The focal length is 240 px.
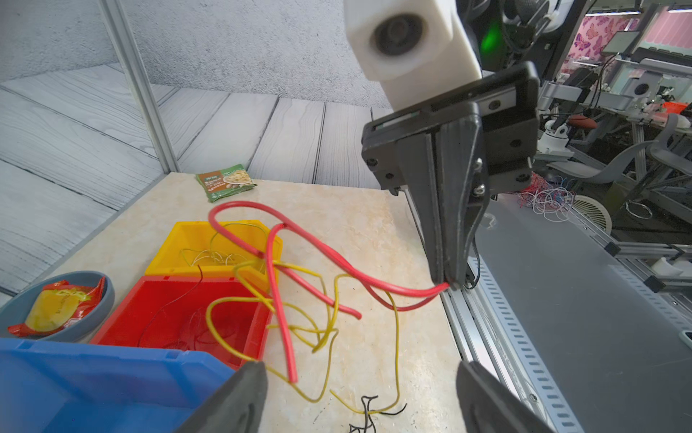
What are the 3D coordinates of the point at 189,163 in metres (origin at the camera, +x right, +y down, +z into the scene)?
(-0.496, -0.183, 0.726)

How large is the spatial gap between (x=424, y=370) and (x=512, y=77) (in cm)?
35.6

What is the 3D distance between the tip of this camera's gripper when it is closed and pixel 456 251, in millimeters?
70

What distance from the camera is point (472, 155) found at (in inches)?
4.71

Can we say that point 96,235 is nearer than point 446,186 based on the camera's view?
No

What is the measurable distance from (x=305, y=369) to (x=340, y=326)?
80 millimetres

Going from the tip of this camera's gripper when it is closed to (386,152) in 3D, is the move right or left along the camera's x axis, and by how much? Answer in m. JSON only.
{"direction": "right", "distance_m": 0.020}

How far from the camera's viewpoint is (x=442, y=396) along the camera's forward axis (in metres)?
0.334

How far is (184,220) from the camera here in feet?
1.784

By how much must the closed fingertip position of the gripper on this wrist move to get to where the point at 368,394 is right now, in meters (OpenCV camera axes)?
(0.018, 0.157, 0.231)

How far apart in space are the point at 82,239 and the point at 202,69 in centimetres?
45.9

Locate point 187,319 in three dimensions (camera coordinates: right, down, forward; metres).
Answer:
(-0.255, 0.129, 0.369)

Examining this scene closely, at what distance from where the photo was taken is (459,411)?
0.323m

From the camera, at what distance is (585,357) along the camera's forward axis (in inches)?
15.62

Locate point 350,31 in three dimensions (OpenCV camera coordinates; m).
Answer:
(-0.001, -0.070, 0.091)

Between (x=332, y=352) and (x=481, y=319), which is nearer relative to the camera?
(x=332, y=352)

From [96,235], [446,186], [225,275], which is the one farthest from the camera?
[96,235]

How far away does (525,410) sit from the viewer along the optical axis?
0.217 feet

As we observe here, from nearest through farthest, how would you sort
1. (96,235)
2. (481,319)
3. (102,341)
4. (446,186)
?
(446,186) < (102,341) < (481,319) < (96,235)

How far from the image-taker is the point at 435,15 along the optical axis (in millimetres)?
87

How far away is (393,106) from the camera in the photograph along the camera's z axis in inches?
5.83

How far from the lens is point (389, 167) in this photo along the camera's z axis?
16.4 centimetres

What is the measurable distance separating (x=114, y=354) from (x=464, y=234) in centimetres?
31.7

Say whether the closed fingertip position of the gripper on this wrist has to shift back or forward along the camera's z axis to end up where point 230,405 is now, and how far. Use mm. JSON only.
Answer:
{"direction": "back", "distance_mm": 28}

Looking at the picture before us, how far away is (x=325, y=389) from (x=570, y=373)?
379mm

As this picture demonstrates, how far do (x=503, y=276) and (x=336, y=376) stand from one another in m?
0.397

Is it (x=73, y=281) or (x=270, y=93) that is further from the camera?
(x=270, y=93)
